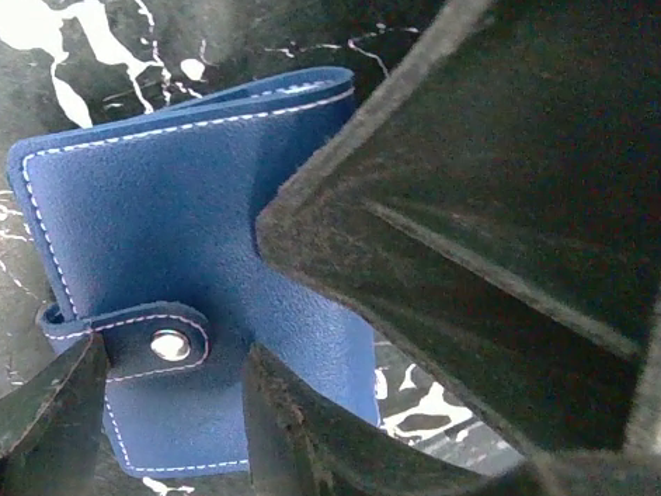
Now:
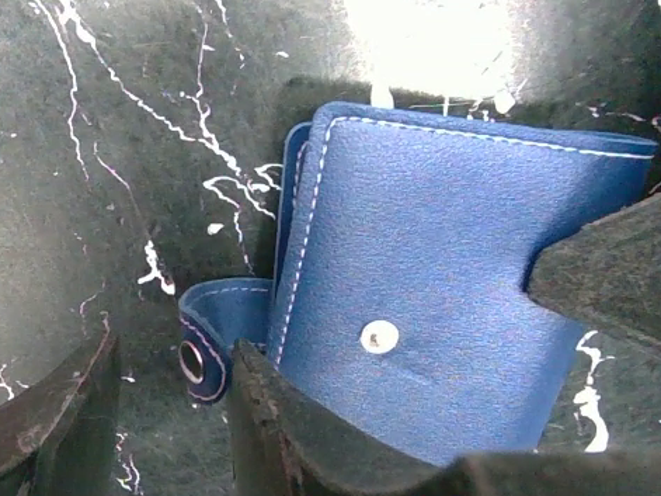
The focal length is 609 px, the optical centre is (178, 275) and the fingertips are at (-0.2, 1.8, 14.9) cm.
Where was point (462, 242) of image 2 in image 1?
[195, 233]
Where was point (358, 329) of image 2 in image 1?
[148, 345]
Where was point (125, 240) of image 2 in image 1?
out of view
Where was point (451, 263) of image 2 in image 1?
[201, 253]
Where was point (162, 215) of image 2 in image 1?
out of view
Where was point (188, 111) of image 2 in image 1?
out of view
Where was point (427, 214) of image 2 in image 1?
[149, 217]
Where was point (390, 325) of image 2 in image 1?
[178, 334]
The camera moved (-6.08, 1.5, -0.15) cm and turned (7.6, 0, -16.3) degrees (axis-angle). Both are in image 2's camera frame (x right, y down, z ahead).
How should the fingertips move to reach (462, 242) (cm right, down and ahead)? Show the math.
Same point in image 1: (195, 233)
Lens distortion: small
With the camera's turn undone = (195, 233) rotated by (-7.6, 0, 16.3) degrees = (195, 319)
Disparity in x = 195 - 462 = -267 px
Pixels from centre = 195 - 178 = 17 px
Depth = (focal length * move right - pixels from centre * move ahead) / disparity = (609 * (-6.08) - 17 * (-0.15)) / (-267) = (-3702.72 - (-2.55)) / (-267) = -3700.17 / (-267) = 13.9 cm
Right of the camera = (x - centre x) * depth / focal length = (462 - 178) * 13.9 / 609 = 6.5 cm
Down from the camera = (y - centre y) * depth / focal length = (242 - 275) * 13.9 / 609 = -0.8 cm
Offset = (right, down, depth) - fingertips = (6.5, -0.8, 13.9) - (-0.2, 1.8, 14.9) = (6.7, -2.6, -1.0) cm
Between the fingers? no
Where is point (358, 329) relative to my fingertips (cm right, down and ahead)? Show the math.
Same point in image 1: (148, 345)
Lens distortion: small
With the camera's turn undone = (148, 345) rotated by (-7.6, 0, 16.3) degrees = (117, 416)
Disparity in x = 117 - 358 = -241 px
Pixels from centre = 117 - 178 = -61 px
Depth = (focal length * move right - pixels from centre * move ahead) / disparity = (609 * (-6.08) - (-61) * (-0.15)) / (-241) = (-3702.72 - 9.15) / (-241) = -3711.87 / (-241) = 15.4 cm
Right of the camera = (x - centre x) * depth / focal length = (358 - 178) * 15.4 / 609 = 4.6 cm
Down from the camera = (y - centre y) * depth / focal length = (329 - 275) * 15.4 / 609 = 1.4 cm
Offset = (right, down, depth) - fingertips = (4.6, 1.4, 15.4) - (-0.2, 1.8, 14.9) = (4.8, -0.4, 0.5) cm
Between the fingers? maybe
